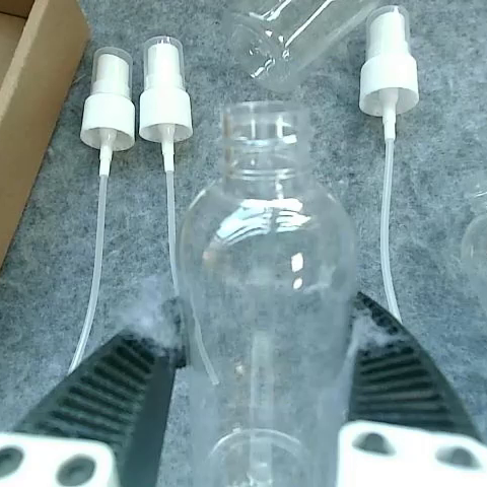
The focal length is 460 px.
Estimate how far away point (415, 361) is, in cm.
9.8
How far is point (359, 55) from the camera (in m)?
0.206
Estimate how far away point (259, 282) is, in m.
0.109
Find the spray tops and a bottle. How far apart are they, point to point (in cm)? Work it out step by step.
Spray tops: pixel (163, 91), depth ~ 19.2 cm
Bottle: pixel (269, 304), depth ~ 10.9 cm
Gap across the image ~ 8.5 cm
Depth gap = 19.2 - 10.9 = 8.3 cm
Straight-line distance = sqrt(gap across the image**2 + depth gap**2) = sqrt(8.5**2 + 8.3**2) = 11.9 cm
